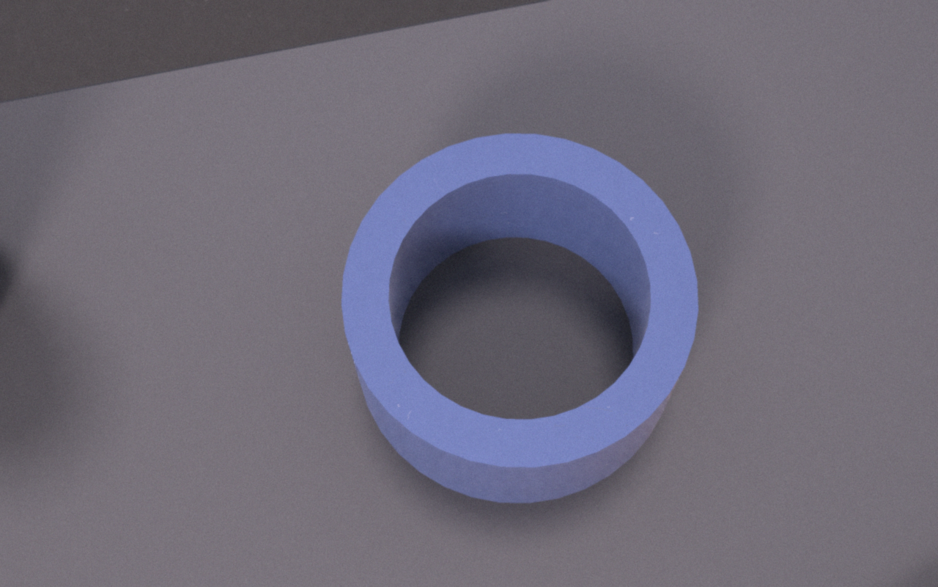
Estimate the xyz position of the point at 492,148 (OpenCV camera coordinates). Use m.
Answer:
(0.007, -0.044, 0.396)

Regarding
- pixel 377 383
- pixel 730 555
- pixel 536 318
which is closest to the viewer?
pixel 377 383

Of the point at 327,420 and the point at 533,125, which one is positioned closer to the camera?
the point at 327,420

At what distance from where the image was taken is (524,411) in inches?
16.40

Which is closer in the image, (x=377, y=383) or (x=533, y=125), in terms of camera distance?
(x=377, y=383)

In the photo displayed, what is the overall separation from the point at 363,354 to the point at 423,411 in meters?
0.02

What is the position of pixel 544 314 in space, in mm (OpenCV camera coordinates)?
(25, 7, 428)

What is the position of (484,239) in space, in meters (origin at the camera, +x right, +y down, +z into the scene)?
(0.005, -0.018, 0.436)

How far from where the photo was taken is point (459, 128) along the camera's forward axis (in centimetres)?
45.3

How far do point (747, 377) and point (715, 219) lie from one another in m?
0.06

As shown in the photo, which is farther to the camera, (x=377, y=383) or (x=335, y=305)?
(x=335, y=305)

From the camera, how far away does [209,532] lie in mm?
404

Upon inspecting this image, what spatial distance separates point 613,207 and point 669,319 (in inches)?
1.51

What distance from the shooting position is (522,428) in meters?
0.36

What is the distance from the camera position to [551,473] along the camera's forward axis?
372 millimetres

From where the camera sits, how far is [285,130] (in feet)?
1.49

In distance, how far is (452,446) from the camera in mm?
364

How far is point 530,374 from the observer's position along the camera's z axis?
421 millimetres

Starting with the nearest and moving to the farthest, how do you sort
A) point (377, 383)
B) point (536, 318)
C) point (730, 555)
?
point (377, 383)
point (730, 555)
point (536, 318)

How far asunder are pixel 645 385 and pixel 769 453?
0.215ft

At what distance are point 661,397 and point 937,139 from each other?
157 millimetres

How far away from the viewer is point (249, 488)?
409 millimetres

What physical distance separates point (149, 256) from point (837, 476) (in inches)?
9.20
